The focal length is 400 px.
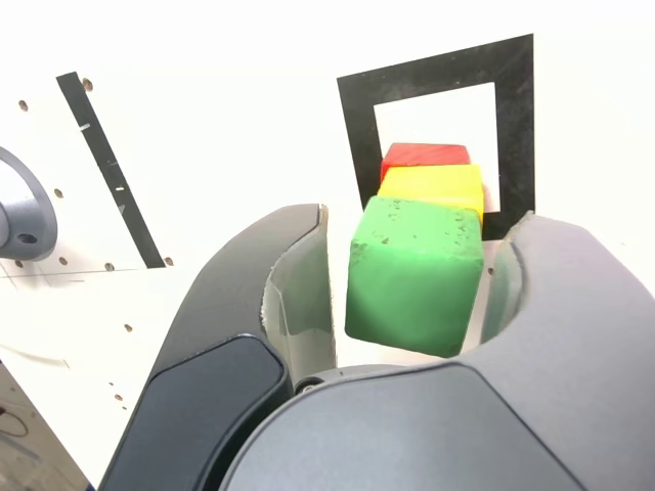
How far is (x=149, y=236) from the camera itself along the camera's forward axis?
1.022 feet

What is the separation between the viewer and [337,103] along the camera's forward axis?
0.22 meters

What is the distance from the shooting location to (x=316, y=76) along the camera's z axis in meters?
0.22

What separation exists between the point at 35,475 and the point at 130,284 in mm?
2780

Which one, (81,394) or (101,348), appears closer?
(101,348)

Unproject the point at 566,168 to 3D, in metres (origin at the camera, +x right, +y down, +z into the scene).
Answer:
(0.127, -0.041, 0.208)

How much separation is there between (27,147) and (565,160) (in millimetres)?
368

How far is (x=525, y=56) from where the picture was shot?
0.19 metres

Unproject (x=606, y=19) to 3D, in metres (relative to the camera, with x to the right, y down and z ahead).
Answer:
(0.125, -0.100, 0.176)

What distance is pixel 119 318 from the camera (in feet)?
1.22

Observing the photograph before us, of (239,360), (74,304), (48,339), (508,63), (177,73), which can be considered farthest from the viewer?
(48,339)

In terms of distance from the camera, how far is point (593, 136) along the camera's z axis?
0.20 metres

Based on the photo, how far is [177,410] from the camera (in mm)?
63

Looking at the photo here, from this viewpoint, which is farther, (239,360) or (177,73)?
(177,73)

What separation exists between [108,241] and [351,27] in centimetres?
25.2

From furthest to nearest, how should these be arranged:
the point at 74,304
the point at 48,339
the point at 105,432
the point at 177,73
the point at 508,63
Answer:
the point at 105,432
the point at 48,339
the point at 74,304
the point at 177,73
the point at 508,63

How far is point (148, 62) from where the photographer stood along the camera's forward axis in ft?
0.80

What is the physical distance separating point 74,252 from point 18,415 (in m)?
2.27

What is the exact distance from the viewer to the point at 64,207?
322 millimetres

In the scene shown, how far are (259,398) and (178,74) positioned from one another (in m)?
0.23

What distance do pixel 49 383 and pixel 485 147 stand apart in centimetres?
52.7

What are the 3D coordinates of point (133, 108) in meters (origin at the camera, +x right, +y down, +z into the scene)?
(-0.126, -0.091, 0.262)

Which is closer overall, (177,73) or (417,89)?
(417,89)
